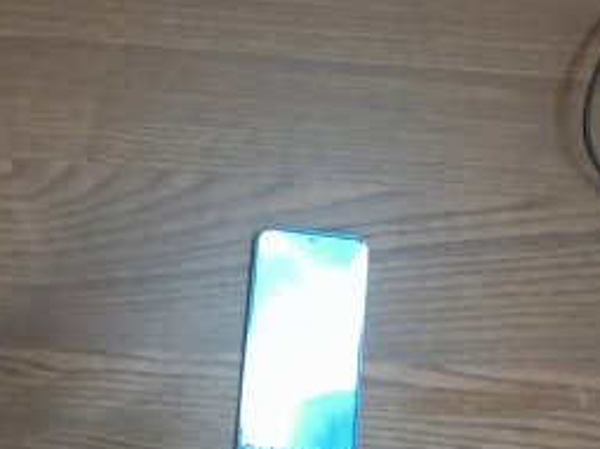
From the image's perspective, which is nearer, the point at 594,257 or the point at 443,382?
the point at 443,382

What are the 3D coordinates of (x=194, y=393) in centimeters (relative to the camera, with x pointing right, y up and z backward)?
(-6.8, -10.8, -48.2)

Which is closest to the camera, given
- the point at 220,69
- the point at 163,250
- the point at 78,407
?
the point at 78,407

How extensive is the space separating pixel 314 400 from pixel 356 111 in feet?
0.664

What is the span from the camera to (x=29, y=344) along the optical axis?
1.533 feet

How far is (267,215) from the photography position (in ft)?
1.695

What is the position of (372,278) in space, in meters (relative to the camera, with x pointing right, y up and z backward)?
(0.048, -0.037, -0.522)

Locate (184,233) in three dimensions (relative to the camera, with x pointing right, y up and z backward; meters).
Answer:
(-0.077, -0.006, -0.502)

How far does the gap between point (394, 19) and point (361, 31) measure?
0.027 metres

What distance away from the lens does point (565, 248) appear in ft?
1.826

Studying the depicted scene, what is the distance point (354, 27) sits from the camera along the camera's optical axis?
1.836 feet

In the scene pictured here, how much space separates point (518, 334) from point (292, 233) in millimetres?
171

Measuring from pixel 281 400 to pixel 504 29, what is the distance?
0.321 m

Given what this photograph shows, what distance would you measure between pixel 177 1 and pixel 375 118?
0.532 feet

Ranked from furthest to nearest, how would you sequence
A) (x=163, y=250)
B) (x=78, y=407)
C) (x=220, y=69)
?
(x=220, y=69)
(x=163, y=250)
(x=78, y=407)

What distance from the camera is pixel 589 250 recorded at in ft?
1.837

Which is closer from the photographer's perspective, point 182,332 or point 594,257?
point 182,332

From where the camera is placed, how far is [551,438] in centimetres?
52.4

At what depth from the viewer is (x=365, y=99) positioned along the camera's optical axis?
0.549 metres

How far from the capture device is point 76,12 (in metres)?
0.519

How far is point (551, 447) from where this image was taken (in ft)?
1.716

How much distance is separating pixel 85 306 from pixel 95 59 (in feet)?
0.554

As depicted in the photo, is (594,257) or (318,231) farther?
(594,257)
